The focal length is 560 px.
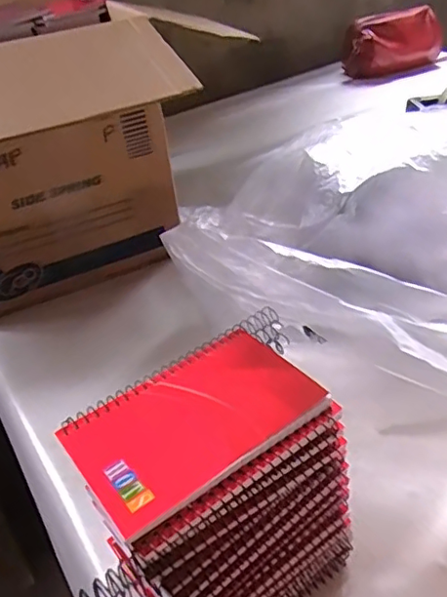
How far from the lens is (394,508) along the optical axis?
16.55 inches

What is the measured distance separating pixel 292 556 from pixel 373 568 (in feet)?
0.249

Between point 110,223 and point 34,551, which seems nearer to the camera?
point 110,223

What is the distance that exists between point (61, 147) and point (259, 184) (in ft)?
0.708

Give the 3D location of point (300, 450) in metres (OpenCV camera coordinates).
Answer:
(0.041, 0.081, 0.305)

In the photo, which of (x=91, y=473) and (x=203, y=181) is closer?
(x=91, y=473)

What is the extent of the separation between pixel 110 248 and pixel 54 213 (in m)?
0.084

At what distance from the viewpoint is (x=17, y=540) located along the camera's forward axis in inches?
46.91

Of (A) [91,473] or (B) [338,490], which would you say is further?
(B) [338,490]

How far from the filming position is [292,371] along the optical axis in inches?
13.30

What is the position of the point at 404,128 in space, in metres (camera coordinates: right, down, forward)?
(0.182, -0.172, 0.560)

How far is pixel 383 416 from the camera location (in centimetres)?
49.8

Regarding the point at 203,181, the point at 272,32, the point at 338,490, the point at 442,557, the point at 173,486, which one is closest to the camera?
the point at 173,486

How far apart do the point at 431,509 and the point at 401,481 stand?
0.095 ft

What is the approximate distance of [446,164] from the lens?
504 mm

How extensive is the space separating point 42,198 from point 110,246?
0.104 metres

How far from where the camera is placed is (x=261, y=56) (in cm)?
136.4

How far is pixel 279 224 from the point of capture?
543 millimetres

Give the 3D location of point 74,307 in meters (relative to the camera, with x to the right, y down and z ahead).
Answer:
(-0.179, 0.011, 0.670)

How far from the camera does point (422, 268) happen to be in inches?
21.25

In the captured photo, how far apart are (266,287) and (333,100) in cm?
83.5

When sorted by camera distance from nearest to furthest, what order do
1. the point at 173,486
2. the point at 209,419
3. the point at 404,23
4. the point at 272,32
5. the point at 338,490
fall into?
the point at 173,486 < the point at 209,419 < the point at 338,490 < the point at 404,23 < the point at 272,32

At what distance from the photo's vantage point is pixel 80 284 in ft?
2.211
